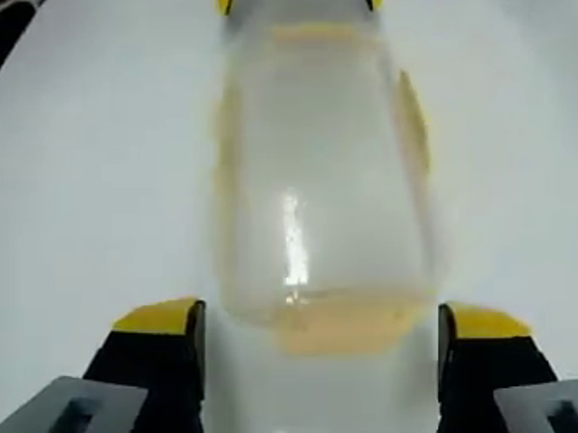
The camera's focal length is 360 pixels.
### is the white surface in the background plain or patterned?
it looks plain, with no obvious pattern on it.

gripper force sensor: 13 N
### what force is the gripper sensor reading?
13 N

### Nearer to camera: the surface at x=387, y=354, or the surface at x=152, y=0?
The surface at x=387, y=354.

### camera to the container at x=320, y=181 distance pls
About 7.4 in.

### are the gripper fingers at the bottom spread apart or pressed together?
they're spread apart with a gap between them.

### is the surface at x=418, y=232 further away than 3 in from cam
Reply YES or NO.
YES.

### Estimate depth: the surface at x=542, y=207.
About 7.1 in.

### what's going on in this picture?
a blurry, see-through box-like object with yellowish-orange parts around its edges sits over a white surface, with black and yellow gripper fingers at the bottom.

